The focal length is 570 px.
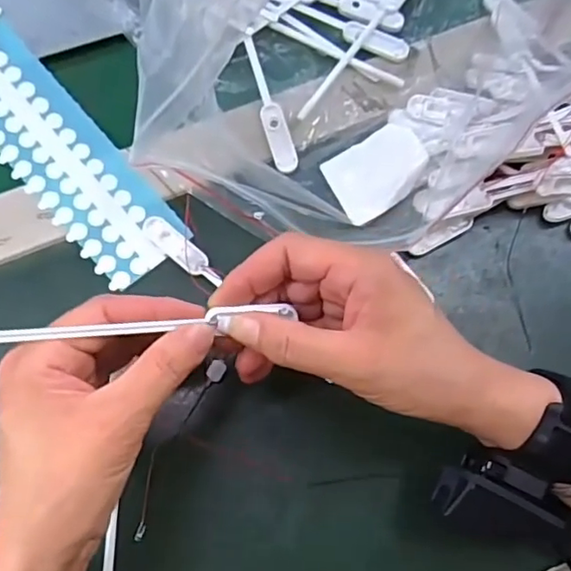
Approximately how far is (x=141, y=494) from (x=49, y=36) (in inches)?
11.35

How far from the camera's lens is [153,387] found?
0.807ft

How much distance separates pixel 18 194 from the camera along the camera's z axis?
1.192ft

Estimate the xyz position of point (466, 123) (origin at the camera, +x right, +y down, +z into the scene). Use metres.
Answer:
(0.114, -0.097, 0.373)

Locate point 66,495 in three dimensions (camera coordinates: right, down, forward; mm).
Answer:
(-88, 85, 222)

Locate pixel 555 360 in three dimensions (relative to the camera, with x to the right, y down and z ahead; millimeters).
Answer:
(169, 48, 349)

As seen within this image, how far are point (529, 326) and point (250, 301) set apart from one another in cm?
18.8

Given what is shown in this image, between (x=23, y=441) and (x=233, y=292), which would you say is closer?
(x=23, y=441)

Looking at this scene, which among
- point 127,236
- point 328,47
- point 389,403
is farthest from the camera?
point 328,47

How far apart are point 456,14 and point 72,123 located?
264 millimetres

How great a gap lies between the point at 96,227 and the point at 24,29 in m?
0.135

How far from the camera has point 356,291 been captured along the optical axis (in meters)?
0.260

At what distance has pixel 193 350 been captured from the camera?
261mm

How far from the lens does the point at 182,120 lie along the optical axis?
0.370m

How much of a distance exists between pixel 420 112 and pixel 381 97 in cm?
3.4

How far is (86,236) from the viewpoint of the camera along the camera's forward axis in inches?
14.11

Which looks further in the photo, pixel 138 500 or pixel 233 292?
pixel 138 500

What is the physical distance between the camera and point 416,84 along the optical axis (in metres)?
0.398

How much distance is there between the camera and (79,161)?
1.223 ft

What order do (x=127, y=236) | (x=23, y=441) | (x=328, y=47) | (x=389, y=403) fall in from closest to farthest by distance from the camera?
1. (x=23, y=441)
2. (x=389, y=403)
3. (x=127, y=236)
4. (x=328, y=47)

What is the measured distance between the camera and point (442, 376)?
254mm

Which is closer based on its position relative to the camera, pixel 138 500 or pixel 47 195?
pixel 138 500
